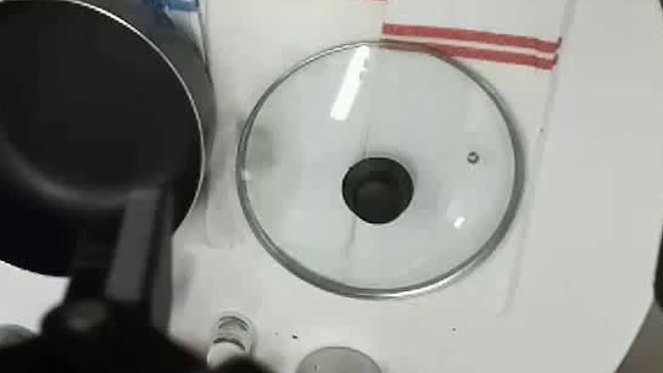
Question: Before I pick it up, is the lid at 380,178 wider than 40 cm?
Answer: no

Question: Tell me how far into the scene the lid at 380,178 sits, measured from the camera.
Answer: Roughly 0.749 m from the viewpoint.

